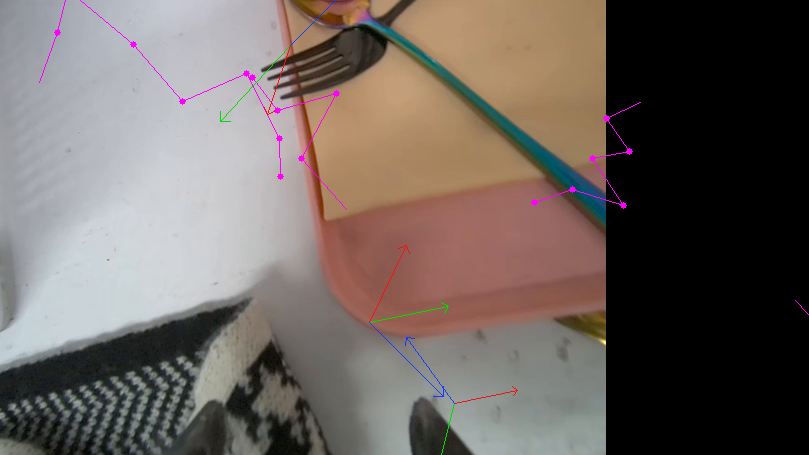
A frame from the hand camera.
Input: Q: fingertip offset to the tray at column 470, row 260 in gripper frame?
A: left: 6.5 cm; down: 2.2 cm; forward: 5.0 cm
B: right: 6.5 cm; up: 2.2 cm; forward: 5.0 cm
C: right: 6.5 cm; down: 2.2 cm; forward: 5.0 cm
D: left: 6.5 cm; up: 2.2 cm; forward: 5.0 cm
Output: B
